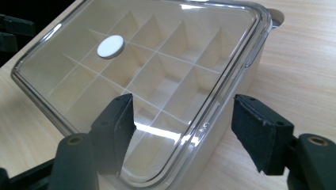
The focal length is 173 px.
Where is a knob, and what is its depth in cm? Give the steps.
Position in the image: (110, 47)
Opposite edges: (101, 57), (120, 36)
Span in the image = √((120 − 101)² + (57 − 36)²) = 28 px
True span ≈ 3.4 cm
Depth = focal length × true span ÷ span in the image = 173 × 3.4 ÷ 28 = 21.0 cm
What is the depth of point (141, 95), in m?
0.23
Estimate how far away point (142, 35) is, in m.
0.26
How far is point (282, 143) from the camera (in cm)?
6.8
